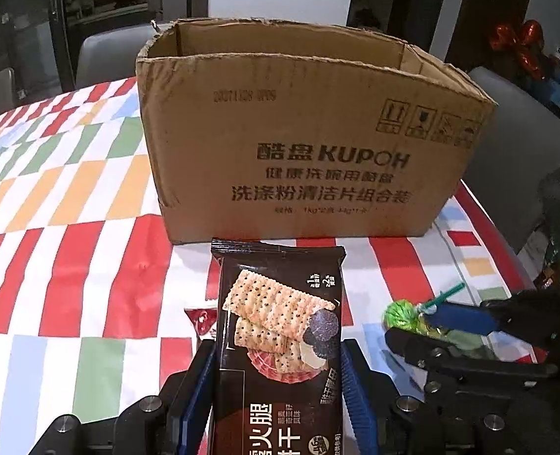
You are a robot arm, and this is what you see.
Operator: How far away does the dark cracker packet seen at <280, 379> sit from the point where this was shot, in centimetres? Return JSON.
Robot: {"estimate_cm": 10.0}
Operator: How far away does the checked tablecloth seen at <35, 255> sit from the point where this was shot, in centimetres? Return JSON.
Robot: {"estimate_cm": 21.2}
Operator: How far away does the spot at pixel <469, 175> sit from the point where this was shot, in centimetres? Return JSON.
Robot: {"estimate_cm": 64.0}
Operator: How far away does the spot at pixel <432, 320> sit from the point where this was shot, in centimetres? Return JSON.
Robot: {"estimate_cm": 17.9}
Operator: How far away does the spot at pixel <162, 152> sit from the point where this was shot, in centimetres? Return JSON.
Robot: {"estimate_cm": 16.7}
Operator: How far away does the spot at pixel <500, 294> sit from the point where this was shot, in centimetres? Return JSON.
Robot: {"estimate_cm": 22.9}
